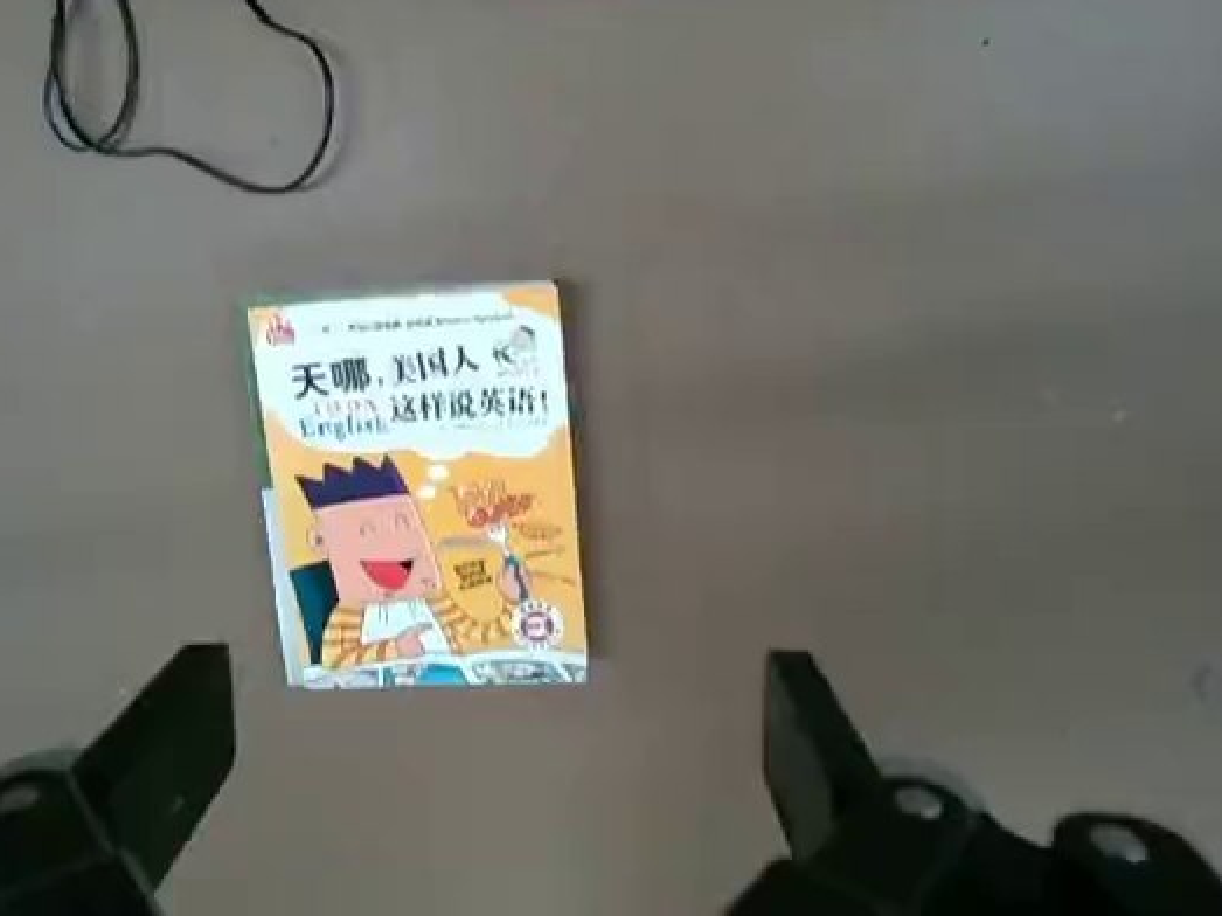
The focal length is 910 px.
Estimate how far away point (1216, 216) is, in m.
0.494
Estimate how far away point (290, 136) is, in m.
0.526
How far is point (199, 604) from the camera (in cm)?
58.1
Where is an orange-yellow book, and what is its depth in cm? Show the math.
Position in the image: (419, 505)
Endpoints: (402, 296), (432, 683)
Apparent span = √((432 − 402)² + (683 − 296)²) = 388 px
Real span ≈ 23.8 cm
Distance from the camera = focal length × real span / apparent span = 910 × 23.8 / 388 = 55.8 cm
